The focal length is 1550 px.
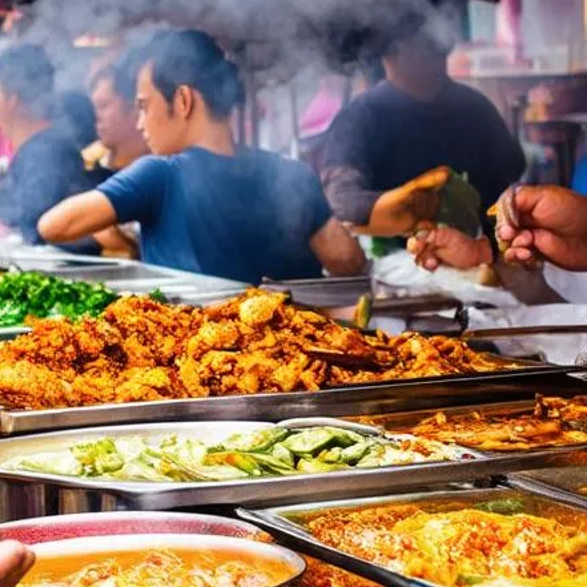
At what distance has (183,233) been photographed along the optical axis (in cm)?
656

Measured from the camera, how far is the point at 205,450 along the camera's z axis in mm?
3446

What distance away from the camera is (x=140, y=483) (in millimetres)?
3031

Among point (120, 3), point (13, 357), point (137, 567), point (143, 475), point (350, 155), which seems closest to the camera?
point (137, 567)

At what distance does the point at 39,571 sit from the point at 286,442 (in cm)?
90

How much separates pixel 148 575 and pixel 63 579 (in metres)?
0.20

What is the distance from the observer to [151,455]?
3435mm

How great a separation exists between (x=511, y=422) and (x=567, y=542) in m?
1.05

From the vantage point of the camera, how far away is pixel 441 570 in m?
2.62

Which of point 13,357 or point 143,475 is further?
point 13,357

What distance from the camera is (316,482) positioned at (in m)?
3.10

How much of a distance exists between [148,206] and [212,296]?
69cm

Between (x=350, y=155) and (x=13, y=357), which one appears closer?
(x=13, y=357)

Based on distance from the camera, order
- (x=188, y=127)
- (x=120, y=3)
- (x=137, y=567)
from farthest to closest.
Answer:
(x=120, y=3)
(x=188, y=127)
(x=137, y=567)

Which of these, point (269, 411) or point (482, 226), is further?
point (482, 226)

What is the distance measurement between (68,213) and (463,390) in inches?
101

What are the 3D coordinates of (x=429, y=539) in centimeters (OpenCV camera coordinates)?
(24, 44, 274)

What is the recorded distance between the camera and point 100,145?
957 cm

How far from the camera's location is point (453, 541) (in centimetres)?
272

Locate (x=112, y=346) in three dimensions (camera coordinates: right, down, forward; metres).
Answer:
(-0.49, 0.15, 4.21)

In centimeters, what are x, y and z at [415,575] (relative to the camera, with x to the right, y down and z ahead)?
(20, 47, 260)

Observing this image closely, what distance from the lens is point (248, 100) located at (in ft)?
38.9

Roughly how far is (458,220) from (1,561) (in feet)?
17.8
